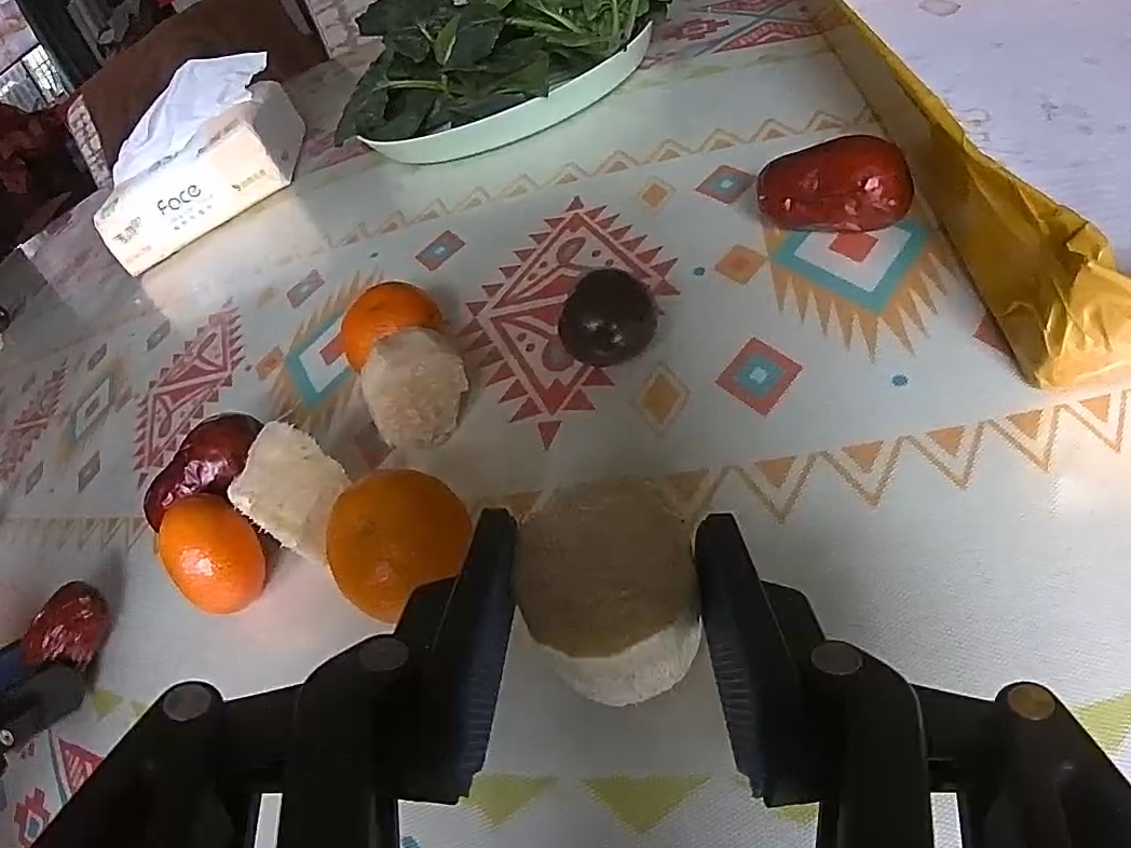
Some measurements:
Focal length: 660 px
1. Which side of the dark round fruit seen at (608, 322) is the tissue pack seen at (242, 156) not on, right or left? Format: JSON
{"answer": "right"}
2. If someone accidentally deleted half the image and the tissue pack survived, which half went, right or left? Format: JSON
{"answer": "right"}
3. In a depth image where larger numbers mean farther from the camera, which would have the smaller value, the dark round fruit seen at (608, 322) or the tissue pack? Format: JSON
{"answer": "the dark round fruit"}
4. Relative to the dark round fruit seen at (608, 322), does the tissue pack belong to the background or the foreground of the shot? Format: JSON
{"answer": "the background"}
